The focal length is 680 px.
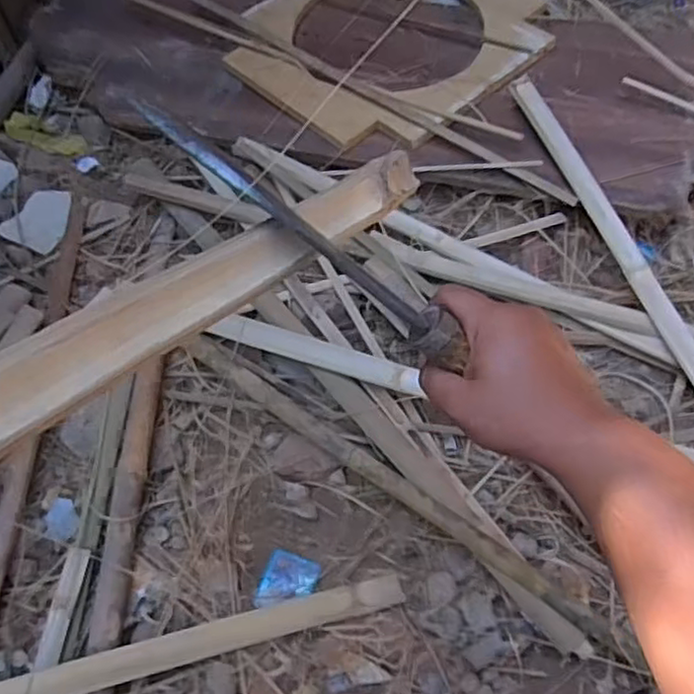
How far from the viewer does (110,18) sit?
1236mm

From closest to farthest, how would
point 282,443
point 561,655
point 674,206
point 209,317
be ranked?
1. point 209,317
2. point 561,655
3. point 282,443
4. point 674,206

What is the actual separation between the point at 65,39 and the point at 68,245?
0.443 m

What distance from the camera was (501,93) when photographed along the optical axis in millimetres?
1061

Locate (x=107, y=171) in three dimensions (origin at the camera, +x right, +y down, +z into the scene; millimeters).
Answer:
(-388, -283, 1096)

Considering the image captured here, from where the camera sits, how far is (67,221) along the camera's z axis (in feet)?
3.404

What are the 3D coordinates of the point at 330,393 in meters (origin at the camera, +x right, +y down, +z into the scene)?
(-0.023, 0.063, 0.913)

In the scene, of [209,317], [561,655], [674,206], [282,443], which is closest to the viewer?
[209,317]

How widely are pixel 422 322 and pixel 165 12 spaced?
1.078 meters

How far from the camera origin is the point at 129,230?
3.416 ft

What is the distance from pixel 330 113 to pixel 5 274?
554mm

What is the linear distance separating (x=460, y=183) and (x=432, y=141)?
0.255 ft

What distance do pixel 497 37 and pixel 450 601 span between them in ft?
2.949

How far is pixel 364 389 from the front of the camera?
896mm

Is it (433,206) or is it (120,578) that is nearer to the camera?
(120,578)

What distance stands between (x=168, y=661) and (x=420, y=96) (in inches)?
34.59

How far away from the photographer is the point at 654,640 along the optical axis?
32.0 centimetres

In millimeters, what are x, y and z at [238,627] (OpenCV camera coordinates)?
(-121, 311, 744)

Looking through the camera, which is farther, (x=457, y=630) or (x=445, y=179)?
(x=445, y=179)

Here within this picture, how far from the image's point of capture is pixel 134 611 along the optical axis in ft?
2.467

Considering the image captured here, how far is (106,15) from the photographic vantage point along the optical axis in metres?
1.244

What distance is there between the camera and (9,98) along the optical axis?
1190 millimetres

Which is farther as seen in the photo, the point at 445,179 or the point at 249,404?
the point at 445,179
